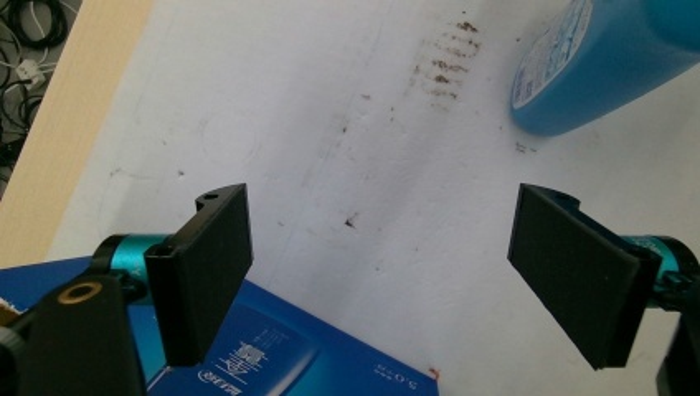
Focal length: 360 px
Q: Can you tell how far the bottle near (595, 66) is from the camera? A rough figure will do.
A: About 16 cm
Q: Can you tell how far pixel (593, 91) is from the camera? A rough figure will do.
A: About 18 cm
Q: Can you tell how far pixel (633, 216) is from the camera? A rough figure will do.
A: About 26 cm
Q: Can you tell how far pixel (583, 32) is from the camera? A rough figure will do.
A: About 16 cm
Q: Can you tell how far pixel (468, 279) is from the camera? A rough figure will do.
A: About 28 cm
Q: Can you tell how far pixel (405, 149) is from the camera? A rough figure will do.
A: About 29 cm
Q: Let me know the depth of pixel (638, 276). A rough figure will do.
A: About 6 cm
Q: What's the distance to pixel (527, 108) from the camera position? A rough figure will do.
A: About 24 cm
